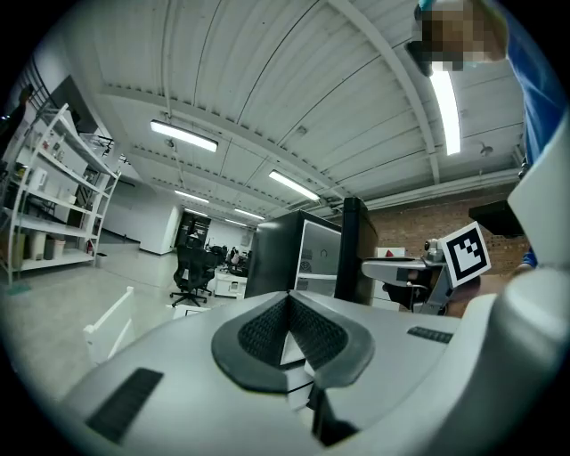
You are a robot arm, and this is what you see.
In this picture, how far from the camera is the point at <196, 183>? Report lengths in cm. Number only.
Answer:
364.9
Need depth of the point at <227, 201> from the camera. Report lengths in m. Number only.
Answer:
4.849
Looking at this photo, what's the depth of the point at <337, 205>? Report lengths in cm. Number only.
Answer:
333.4
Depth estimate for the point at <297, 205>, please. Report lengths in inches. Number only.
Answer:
163.1
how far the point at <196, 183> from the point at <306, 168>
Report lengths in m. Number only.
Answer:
3.438
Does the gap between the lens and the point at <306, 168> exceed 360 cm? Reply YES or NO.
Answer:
NO
